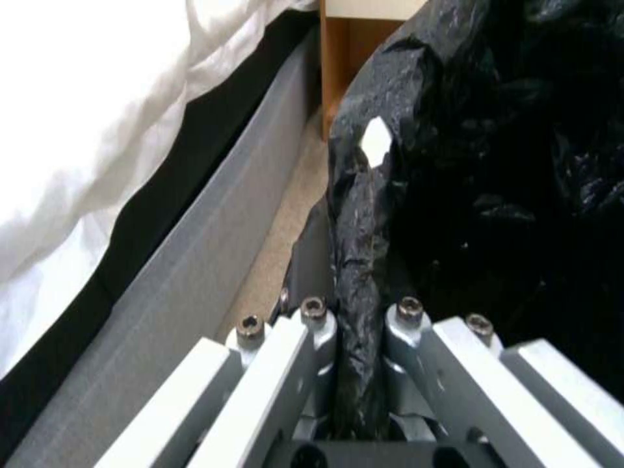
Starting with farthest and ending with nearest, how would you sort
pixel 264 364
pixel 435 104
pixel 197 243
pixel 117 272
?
pixel 197 243, pixel 117 272, pixel 435 104, pixel 264 364

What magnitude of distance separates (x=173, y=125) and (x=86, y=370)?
23.9 centimetres

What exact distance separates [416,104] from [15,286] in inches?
11.53

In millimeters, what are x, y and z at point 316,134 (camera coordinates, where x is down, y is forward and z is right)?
(-238, 1009, 14)

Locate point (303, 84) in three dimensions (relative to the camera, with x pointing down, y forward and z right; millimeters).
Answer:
(-327, 917, -27)

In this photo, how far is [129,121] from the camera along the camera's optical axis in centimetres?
29.8

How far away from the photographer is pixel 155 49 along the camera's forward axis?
0.320 m

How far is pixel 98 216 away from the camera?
28.6 cm

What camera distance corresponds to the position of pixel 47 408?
13.27 inches

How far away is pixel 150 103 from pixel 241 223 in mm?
321

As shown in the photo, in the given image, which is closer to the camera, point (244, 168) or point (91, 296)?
point (91, 296)

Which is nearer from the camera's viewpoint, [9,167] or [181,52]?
[9,167]

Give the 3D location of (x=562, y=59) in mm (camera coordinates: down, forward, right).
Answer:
(-63, 151, 120)

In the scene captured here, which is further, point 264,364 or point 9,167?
point 9,167

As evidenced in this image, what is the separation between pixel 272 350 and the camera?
0.081 m

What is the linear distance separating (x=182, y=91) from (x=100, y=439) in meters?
0.332

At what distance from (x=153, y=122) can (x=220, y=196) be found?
0.233 meters

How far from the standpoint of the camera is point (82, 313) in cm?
36.4

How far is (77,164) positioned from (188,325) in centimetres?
29.9

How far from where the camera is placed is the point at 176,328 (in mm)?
484

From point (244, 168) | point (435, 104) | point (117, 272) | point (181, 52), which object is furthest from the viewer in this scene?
point (244, 168)

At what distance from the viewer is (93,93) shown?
0.845 feet

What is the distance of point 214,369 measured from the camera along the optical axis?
79mm
